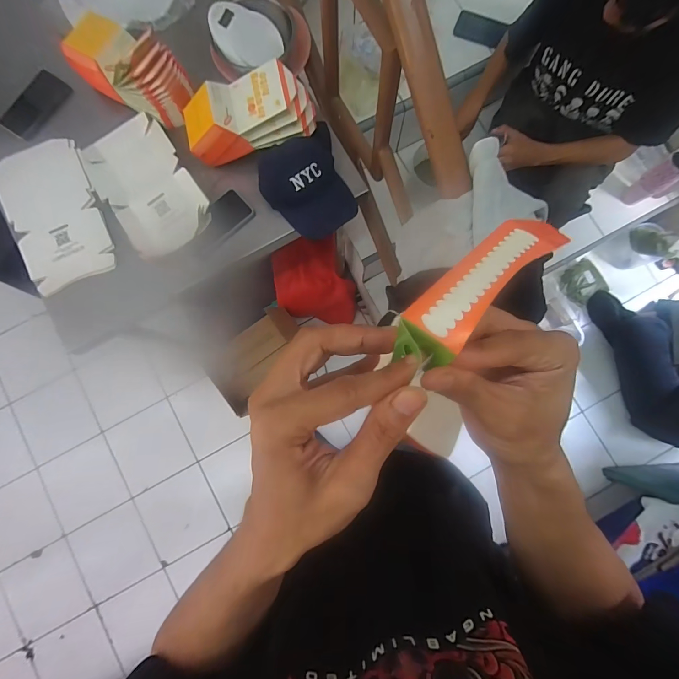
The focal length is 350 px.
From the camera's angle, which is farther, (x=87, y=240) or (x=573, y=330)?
(x=573, y=330)

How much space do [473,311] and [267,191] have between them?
0.64 metres

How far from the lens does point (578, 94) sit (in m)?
0.85

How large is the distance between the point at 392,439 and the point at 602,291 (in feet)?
5.41

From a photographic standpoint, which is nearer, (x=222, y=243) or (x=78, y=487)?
(x=222, y=243)

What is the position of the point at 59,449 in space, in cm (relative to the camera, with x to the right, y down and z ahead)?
(-123.9, 48.7, 156.6)

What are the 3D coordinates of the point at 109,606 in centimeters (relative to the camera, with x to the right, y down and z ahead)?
(-90.2, 104.6, 138.8)

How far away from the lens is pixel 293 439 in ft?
0.60

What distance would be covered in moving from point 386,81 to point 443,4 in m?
0.72

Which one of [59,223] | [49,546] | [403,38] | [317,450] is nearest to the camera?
[317,450]

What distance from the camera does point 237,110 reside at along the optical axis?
68.2 centimetres

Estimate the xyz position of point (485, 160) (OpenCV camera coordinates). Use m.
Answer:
(0.196, -0.241, 0.476)

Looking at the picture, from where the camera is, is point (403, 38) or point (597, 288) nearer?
point (403, 38)

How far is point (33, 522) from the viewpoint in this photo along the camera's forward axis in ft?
4.58

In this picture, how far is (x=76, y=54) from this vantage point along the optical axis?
2.278ft

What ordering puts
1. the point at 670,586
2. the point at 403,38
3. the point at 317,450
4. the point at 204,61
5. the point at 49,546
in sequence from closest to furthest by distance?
the point at 317,450 → the point at 403,38 → the point at 204,61 → the point at 670,586 → the point at 49,546

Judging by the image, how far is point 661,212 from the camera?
53.31 inches

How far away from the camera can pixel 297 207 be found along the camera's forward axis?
706 millimetres

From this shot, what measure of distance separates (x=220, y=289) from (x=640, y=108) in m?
1.04

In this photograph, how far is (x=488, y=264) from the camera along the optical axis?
0.20 metres

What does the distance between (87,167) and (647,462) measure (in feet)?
6.84

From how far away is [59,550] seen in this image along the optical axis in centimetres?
138.3

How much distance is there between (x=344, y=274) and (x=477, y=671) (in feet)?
3.93
